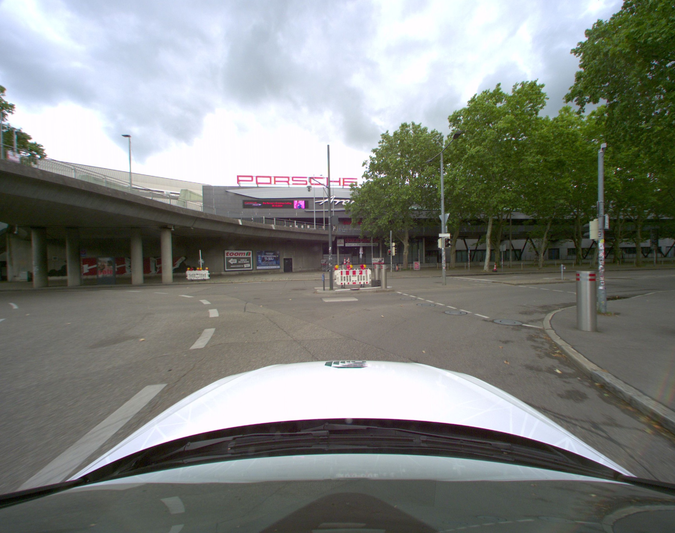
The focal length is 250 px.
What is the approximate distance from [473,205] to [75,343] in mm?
31133

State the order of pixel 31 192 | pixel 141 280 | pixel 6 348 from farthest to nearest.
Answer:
pixel 141 280, pixel 31 192, pixel 6 348

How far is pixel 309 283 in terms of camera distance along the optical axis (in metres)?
20.7

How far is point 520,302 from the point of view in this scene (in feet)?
31.8

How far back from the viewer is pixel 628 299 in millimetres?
9753

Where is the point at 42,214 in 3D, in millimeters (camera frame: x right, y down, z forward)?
(-20680, -3471, 17438)

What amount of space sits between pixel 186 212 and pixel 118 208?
512cm

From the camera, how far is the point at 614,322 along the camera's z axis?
6.22 meters

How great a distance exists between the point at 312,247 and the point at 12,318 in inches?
1377

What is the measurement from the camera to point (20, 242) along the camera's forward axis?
29038mm

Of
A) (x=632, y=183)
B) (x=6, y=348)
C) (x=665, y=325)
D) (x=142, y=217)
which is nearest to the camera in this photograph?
(x=6, y=348)

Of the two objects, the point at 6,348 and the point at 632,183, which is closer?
the point at 6,348

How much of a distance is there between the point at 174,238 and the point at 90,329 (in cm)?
2930

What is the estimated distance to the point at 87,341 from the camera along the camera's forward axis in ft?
17.3

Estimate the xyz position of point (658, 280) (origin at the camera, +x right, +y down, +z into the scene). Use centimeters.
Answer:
(1982, 99, 1584)

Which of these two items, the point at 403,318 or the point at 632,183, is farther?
the point at 632,183

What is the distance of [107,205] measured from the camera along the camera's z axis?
17109 mm

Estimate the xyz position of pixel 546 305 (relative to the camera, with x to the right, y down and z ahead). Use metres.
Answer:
(7.39, 1.45, 9.14)

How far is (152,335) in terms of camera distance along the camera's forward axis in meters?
5.62

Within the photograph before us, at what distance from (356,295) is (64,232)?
30962 millimetres

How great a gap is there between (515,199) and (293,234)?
25.8m

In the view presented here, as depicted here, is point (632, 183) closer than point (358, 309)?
No

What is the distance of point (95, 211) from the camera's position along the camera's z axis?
1722 centimetres
